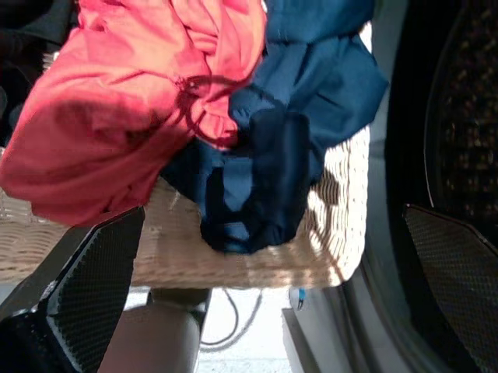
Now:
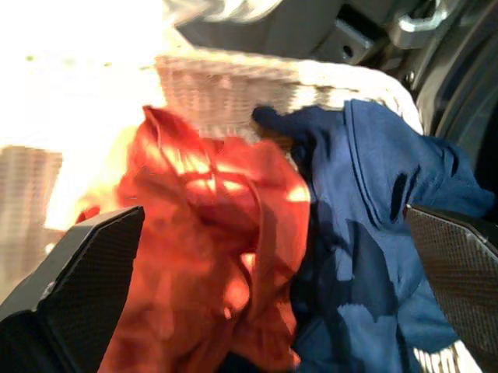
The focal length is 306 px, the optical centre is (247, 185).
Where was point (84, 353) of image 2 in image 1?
on the gripper
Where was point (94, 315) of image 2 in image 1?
on the gripper
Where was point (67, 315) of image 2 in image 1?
on the gripper
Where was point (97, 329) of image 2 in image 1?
on the gripper
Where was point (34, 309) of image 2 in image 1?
on the gripper
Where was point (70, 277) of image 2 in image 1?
on the gripper
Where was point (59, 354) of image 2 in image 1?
on the gripper
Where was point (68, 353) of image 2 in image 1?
on the gripper
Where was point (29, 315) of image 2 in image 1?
on the gripper
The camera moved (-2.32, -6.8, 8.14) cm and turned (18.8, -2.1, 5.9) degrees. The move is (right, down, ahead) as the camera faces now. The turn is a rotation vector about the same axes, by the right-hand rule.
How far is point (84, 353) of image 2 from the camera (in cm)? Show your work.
In image 1: it moves with the camera, so can't triangulate
Depth: about 6.9 cm
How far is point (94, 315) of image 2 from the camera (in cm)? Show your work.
In image 1: it moves with the camera, so can't triangulate
Depth: about 7.4 cm
